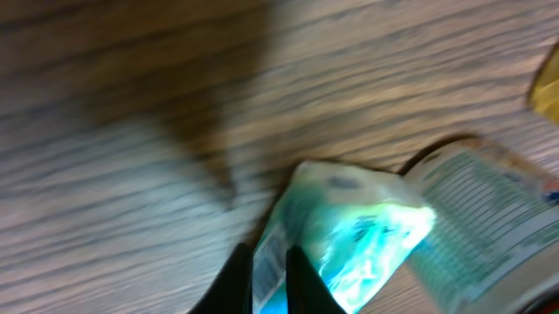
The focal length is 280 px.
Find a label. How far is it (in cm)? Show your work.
Location: (498, 218)
Edges: (409, 258), (528, 173)
Span in pixels = √((528 - 409)² + (258 - 173)²) = 146 px
Real span ≈ 5.2 cm
Depth = focal length × real span / span in pixels = 280 × 5.2 / 146 = 10.0 cm
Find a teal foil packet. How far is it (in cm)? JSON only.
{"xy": [350, 213], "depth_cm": 9.1}
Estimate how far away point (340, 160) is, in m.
0.109
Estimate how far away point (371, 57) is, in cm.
8.8
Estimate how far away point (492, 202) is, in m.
0.097
